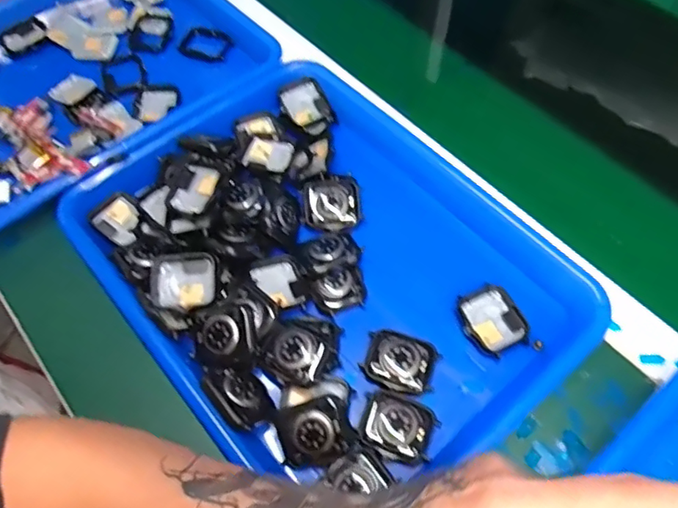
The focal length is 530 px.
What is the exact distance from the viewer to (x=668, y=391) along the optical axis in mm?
317

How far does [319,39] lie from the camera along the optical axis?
796 mm

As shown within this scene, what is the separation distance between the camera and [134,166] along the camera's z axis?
1.350 ft

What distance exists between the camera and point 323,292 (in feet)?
1.21

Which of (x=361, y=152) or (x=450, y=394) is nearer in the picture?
(x=450, y=394)

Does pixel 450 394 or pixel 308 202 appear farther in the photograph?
pixel 308 202

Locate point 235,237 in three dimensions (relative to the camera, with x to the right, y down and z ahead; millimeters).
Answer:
(-72, -12, 369)

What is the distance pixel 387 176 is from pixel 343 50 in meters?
0.47

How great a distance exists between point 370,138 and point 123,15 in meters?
0.28

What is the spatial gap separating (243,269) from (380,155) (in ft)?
0.49

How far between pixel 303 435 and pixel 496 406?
0.12 metres

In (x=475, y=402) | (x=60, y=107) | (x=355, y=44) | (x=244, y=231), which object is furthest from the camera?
(x=355, y=44)

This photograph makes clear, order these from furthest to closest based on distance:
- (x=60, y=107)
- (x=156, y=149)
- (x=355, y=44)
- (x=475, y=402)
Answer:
1. (x=355, y=44)
2. (x=60, y=107)
3. (x=156, y=149)
4. (x=475, y=402)

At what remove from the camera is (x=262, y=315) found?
1.130ft

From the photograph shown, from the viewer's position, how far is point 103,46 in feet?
1.64

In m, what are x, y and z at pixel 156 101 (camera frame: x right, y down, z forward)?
(-0.162, -0.135, 0.470)

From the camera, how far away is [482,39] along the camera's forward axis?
3.312 feet

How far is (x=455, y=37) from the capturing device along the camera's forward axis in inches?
40.61

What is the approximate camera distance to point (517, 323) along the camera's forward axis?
0.35m

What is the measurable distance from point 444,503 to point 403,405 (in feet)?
0.43

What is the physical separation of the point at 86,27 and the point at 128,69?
79 mm

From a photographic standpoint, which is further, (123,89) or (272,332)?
(123,89)

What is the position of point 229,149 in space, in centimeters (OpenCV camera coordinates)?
(-8.7, -8.2, 41.9)
